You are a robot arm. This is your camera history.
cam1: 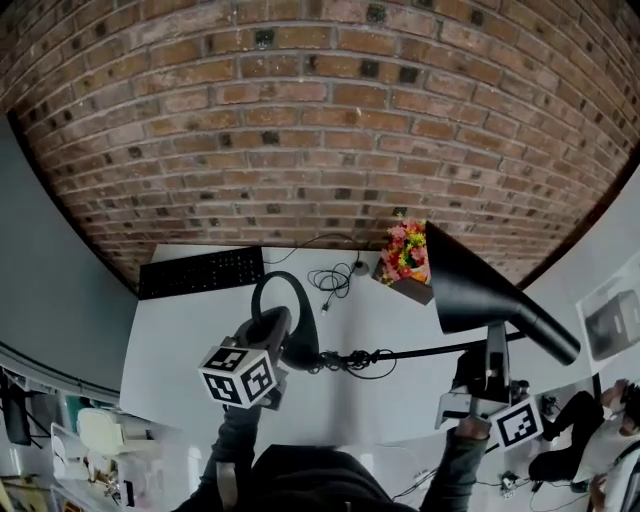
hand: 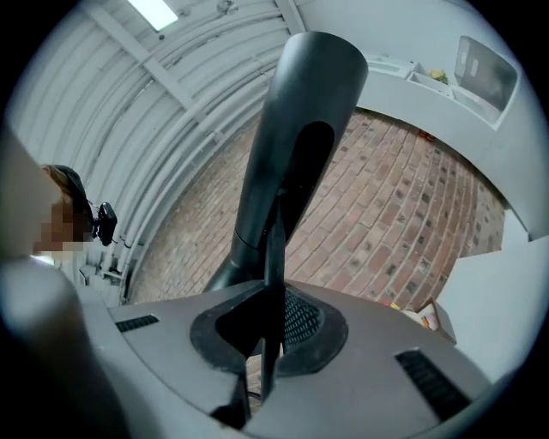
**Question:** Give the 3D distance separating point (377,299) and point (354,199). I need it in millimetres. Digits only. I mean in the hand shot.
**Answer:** 403

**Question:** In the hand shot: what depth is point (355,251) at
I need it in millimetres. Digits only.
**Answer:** 437

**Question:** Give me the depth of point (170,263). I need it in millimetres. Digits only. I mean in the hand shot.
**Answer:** 851

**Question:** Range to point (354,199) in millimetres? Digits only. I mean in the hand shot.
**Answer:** 504

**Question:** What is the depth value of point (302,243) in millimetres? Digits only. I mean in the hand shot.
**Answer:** 530

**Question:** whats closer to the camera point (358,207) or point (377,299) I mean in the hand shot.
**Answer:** point (377,299)

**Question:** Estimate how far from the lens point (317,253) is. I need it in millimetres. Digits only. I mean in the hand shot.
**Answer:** 491

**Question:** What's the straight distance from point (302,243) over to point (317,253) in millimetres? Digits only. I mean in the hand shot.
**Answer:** 76

